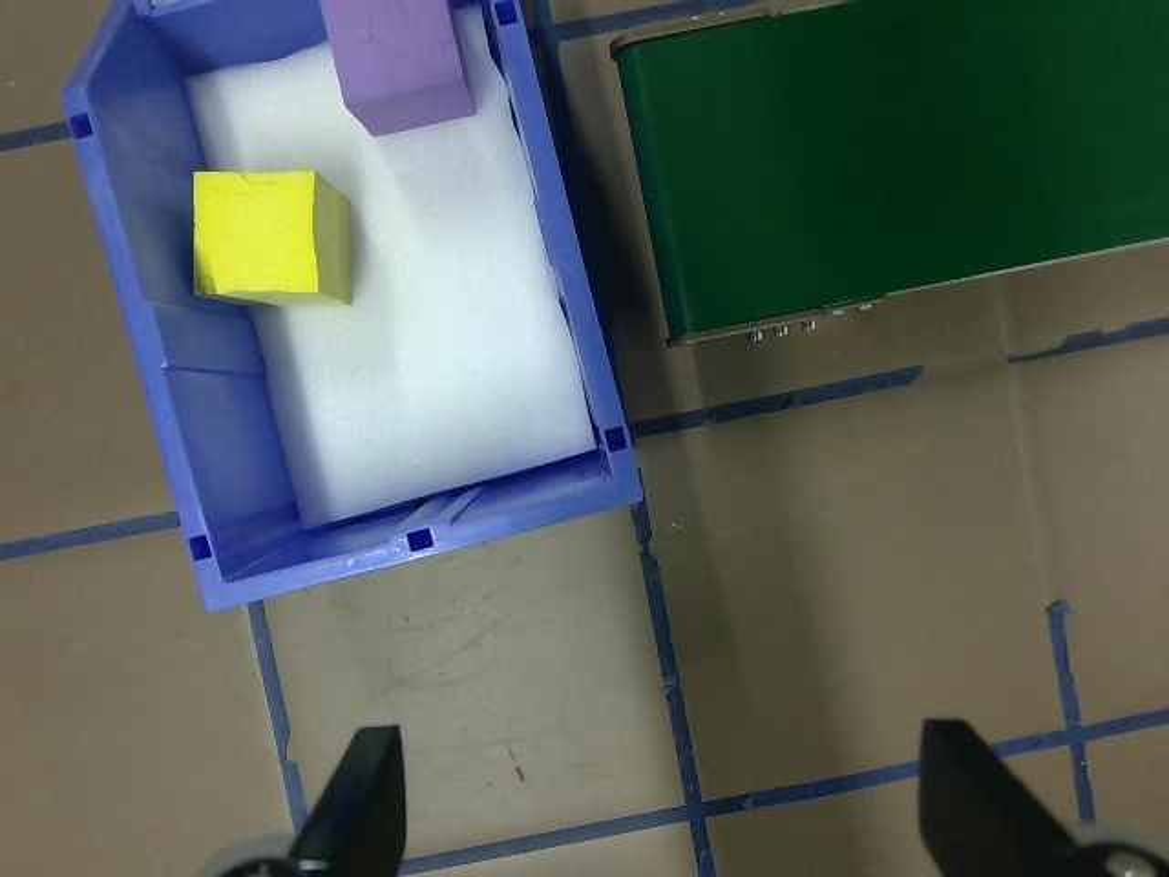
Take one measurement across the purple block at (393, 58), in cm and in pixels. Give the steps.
Actual size ≈ 6.0 cm
Opposite edges: (337, 72), (458, 43)
Apparent size = √((458 - 337)² + (72 - 43)²) = 124 px
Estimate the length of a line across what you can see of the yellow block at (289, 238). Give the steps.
Actual size ≈ 8.0 cm
Opposite edges: (194, 238), (351, 238)
Apparent size = 351 - 194 = 157 px
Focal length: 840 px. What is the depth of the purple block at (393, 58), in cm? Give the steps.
Depth = focal length · actual size / apparent size = 840 · 6.0 / 124 = 40.6 cm
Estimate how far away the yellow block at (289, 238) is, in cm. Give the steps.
Depth = focal length · actual size / apparent size = 840 · 8.0 / 157 = 42.8 cm
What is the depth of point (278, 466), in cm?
46.4
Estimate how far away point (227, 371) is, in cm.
43.0
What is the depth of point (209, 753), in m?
0.519
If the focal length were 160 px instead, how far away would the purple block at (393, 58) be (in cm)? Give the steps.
Depth = focal length · actual size / apparent size = 160 · 6.0 / 124 = 7.7 cm
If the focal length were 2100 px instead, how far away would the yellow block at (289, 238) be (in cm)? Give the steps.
Depth = focal length · actual size / apparent size = 2100 · 8.0 / 157 = 107.0 cm
